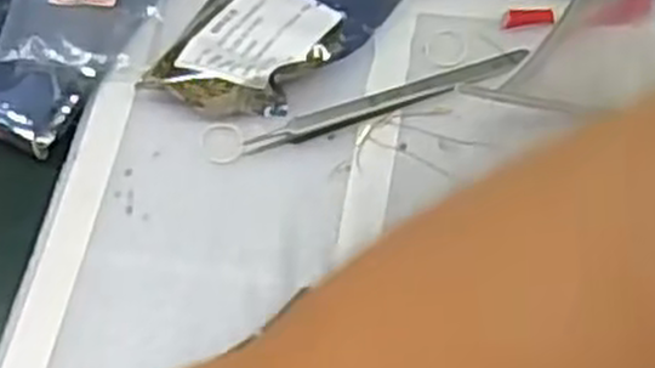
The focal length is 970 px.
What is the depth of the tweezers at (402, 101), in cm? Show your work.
Opposite edges: (240, 150), (527, 53)
Actual size parallel to the image plane ≈ 14.6 cm
Apparent size = √((527 - 240)² + (150 - 53)²) = 303 px
Depth = focal length · actual size / apparent size = 970 · 14.6 / 303 = 46.7 cm
